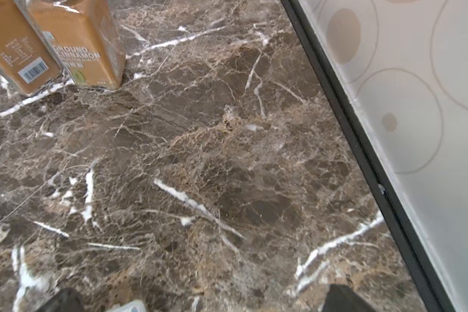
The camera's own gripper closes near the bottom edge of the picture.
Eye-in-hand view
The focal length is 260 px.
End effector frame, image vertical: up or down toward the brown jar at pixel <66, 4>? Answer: Looks like up.
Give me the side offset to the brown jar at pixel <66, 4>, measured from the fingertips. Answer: 9.0cm left.
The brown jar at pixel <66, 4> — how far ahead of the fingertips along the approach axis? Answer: About 12.3cm, forward only.
